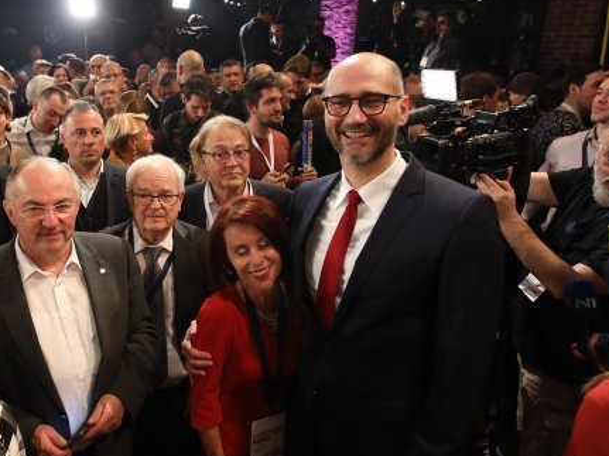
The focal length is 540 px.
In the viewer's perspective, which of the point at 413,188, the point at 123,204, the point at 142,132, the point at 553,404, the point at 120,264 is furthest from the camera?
the point at 142,132

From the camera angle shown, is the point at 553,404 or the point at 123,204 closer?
the point at 553,404

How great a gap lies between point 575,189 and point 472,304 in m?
1.20

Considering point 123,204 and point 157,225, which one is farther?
point 123,204

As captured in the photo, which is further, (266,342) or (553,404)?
(553,404)

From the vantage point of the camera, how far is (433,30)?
810 centimetres

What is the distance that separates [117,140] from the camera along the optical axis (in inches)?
137

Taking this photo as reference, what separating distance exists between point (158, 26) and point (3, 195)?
25.2 ft

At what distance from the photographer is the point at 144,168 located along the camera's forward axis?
207 cm

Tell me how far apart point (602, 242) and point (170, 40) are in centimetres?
880

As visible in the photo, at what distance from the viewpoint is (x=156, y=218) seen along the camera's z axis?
2082 millimetres

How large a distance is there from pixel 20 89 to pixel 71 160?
758 centimetres

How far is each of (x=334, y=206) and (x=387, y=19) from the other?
7969 mm

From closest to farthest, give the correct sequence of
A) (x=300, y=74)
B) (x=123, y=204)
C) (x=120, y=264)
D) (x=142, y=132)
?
(x=120, y=264)
(x=123, y=204)
(x=142, y=132)
(x=300, y=74)

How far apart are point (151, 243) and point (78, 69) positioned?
6.08m

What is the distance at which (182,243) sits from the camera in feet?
7.21

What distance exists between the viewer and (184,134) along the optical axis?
172 inches

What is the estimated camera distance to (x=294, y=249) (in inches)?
68.9

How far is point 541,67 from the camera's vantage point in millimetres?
8143

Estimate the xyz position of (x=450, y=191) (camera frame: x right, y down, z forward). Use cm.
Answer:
(40, -11, 161)

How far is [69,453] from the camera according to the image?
163cm

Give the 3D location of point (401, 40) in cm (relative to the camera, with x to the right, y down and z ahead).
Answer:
(140, -282, 825)

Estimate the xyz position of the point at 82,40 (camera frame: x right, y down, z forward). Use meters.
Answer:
(-5.30, -4.48, 11.98)
